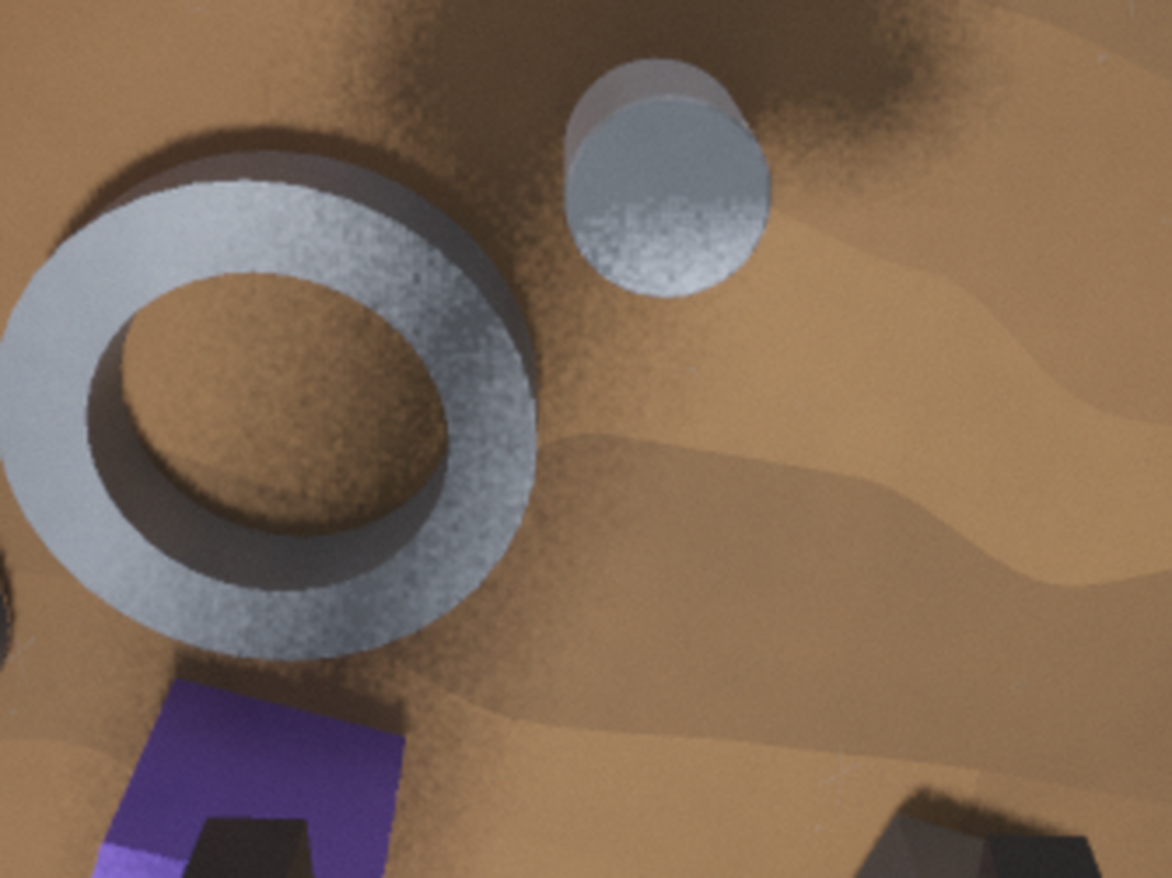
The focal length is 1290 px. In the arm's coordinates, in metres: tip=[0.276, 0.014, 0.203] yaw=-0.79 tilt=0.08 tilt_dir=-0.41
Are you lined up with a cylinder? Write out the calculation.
Cylinder: at (662, 180)
Where the gripper would land: (600, 310)
Gap right in the image ≈ 0.010 m
Gap up in the image ≈ 0.040 m
Image right, in the arm's axes = (cos(yaw), sin(yaw)) = (cos(-0.79), sin(-0.79)) = (0.704, -0.710)
Image up, in the arm's axes = (-sin(yaw), cos(yaw)) = (0.710, 0.704)
Move = gap right × image right + gap up × image up = 0.010 × (0.704, -0.710) + 0.040 × (0.710, 0.704) = (0.035, 0.021) m
New position = tip + move = (0.276, 0.014) + (0.035, 0.021) = (0.311, 0.035) m
Length of the move = √(0.035² + 0.021²) = 0.041 m
Lined up (within 0.02 m)? 0.041 ≥ 0.02, so no
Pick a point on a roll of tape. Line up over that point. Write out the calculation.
Roll of tape: at (208, 554)
Where the gripper would land: (600, 310)
Gap right in the image ≈ -0.091 m
Gap up in the image ≈ -0.052 m
Image right, in the arm's axes = (cos(yaw), sin(yaw)) = (cos(-0.79), sin(-0.79)) = (0.704, -0.710)
Image up, in the arm's axes = (-sin(yaw), cos(yaw)) = (0.710, 0.704)
Move = gap right × image right + gap up × image up = -0.091 × (0.704, -0.710) + (-0.052) × (0.710, 0.704) = (-0.101, 0.028) m
New position = tip + move = (0.276, 0.014) + (-0.101, 0.028) = (0.175, 0.042) m
Length of the move = √((-0.101)² + 0.028²) = 0.105 m
Lined up to begin with (within 0.02 m)? 0.105 ≥ 0.02, so no
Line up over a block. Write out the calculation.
Block: at (236, 778)
Where the gripper would land: (600, 310)
Gap right in the image ≈ -0.088 m
Gap up in the image ≈ -0.106 m
Image right, in the arm's axes = (cos(yaw), sin(yaw)) = (cos(-0.79), sin(-0.79)) = (0.704, -0.710)
Image up, in the arm's axes = (-sin(yaw), cos(yaw)) = (0.710, 0.704)
Move = gap right × image right + gap up × image up = -0.088 × (0.704, -0.710) + (-0.106) × (0.710, 0.704) = (-0.137, -0.012) m
New position = tip + move = (0.276, 0.014) + (-0.137, -0.012) = (0.139, 0.002) m
Length of the move = √((-0.137)² + (-0.012)²) = 0.138 m
Lined up to begin with (within 0.02 m)? 0.138 ≥ 0.02, so no
